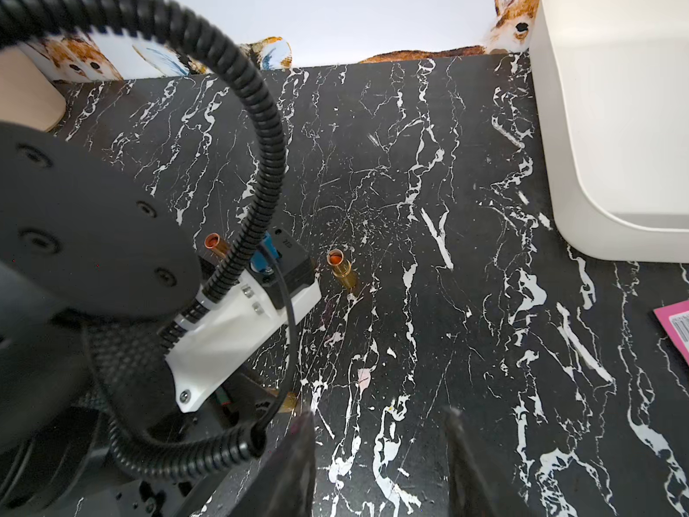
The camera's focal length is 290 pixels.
distance gripper fingertips→the ribbed black hose at (41, 13)? Reply in plain English. -> Close to 122 mm.
